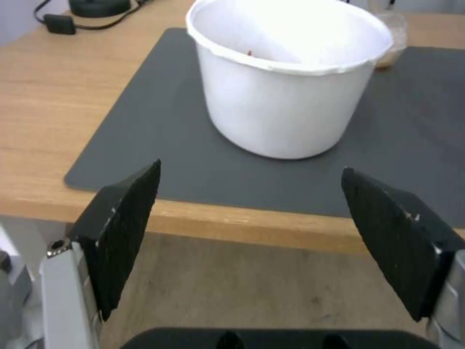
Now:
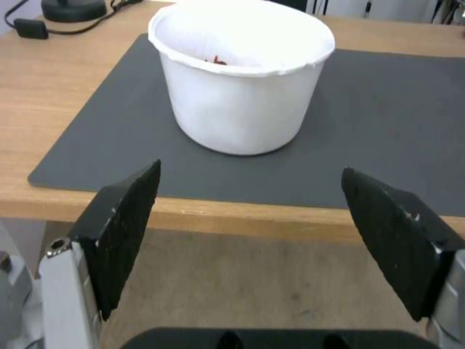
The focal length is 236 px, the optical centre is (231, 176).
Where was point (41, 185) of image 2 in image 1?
[77, 187]
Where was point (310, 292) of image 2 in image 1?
[331, 297]
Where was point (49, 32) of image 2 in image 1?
[76, 27]
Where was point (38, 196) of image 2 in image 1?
[74, 199]
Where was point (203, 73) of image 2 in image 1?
[255, 68]
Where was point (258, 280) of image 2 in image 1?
[278, 283]
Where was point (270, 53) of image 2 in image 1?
[310, 47]
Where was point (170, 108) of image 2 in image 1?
[205, 106]
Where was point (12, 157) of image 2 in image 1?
[46, 157]
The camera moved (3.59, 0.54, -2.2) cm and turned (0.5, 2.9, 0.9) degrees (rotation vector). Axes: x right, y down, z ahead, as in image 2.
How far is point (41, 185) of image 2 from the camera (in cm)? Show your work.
In image 1: (77, 187)
Lens distortion: small
Without the rotation = (77, 187) rotated by (-0.5, -2.9, -0.9) degrees = (60, 192)
Parallax in x = 60 - 41 = 19 px
Pixels from centre = 60 - 231 = -171 px
Depth = (focal length * move right - pixels from centre * move ahead) / parallax = (236 * 3.59 - (-171) * (-2.2)) / 19 = (847.24 - 376.2) / 19 = 471.04 / 19 = 24.8 cm
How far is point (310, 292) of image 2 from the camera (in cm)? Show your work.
In image 1: (331, 297)
Lens distortion: small, but non-square pixels can throw off triangulation
Depth by eye ~ 105.0 cm
